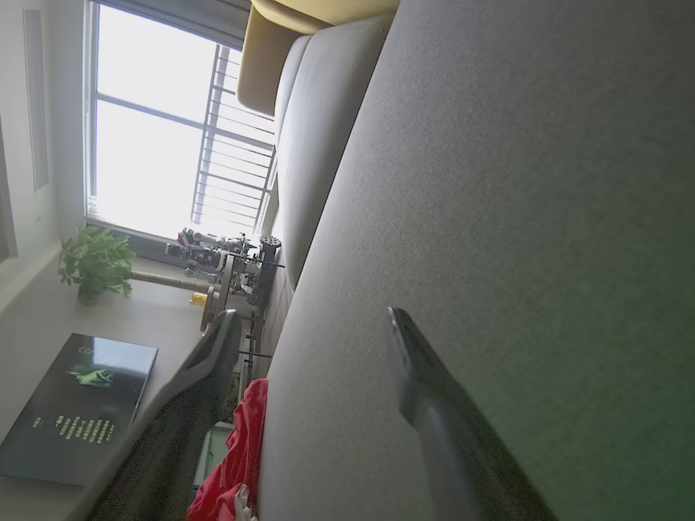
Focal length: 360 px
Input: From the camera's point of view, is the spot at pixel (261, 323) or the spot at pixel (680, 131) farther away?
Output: spot at pixel (261, 323)
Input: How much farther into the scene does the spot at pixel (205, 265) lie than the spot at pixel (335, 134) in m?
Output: 2.461
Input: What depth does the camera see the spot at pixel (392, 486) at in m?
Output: 0.214
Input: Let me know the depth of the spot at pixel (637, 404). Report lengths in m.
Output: 0.121
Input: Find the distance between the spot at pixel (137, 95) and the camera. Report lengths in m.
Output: 3.604
